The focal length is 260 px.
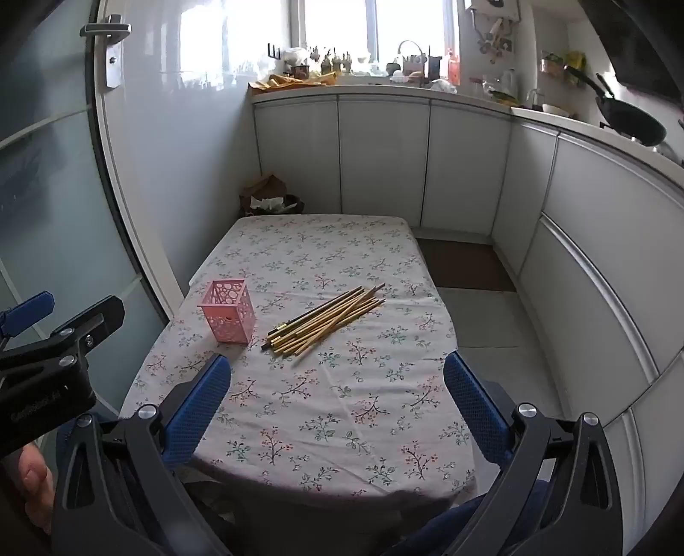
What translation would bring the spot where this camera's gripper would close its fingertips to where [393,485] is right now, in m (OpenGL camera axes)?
(0.072, -0.226, -0.135)

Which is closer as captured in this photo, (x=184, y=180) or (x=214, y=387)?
(x=214, y=387)

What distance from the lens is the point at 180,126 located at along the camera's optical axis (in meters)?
0.595

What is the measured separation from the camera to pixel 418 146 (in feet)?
3.358

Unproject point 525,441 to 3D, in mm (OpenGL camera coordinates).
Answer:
(55, -46, -52)

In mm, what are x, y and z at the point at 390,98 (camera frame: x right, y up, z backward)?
(226, 791, -905)

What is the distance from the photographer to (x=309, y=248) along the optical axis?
723 millimetres

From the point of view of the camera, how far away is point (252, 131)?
1044mm

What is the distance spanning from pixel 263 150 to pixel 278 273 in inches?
32.51

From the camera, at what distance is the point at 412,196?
3.877 feet

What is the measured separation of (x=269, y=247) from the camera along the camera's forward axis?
2.400ft

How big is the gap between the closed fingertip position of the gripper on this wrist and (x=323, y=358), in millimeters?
328

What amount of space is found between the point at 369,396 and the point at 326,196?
1.059 m

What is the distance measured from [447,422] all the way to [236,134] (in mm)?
1180

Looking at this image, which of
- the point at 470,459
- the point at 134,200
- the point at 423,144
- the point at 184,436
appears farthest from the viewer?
the point at 423,144

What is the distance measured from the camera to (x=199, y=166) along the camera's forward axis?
0.741 metres

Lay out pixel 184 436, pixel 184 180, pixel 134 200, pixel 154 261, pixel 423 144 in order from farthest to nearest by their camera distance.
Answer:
pixel 423 144 > pixel 184 180 > pixel 154 261 > pixel 134 200 > pixel 184 436

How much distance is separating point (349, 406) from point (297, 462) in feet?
0.384

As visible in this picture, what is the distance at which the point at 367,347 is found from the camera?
1.497 feet

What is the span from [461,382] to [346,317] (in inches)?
16.60

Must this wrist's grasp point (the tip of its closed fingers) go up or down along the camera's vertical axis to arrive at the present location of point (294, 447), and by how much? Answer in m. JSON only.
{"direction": "down", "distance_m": 0.193}

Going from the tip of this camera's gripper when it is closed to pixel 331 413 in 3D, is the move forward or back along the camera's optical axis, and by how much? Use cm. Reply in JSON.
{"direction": "forward", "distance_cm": 22.9}

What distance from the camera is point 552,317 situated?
67.0cm

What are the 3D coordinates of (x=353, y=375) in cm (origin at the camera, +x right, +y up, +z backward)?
(2.6, -14.9, -41.3)

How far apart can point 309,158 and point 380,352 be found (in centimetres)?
101.0

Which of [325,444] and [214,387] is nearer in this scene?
[214,387]
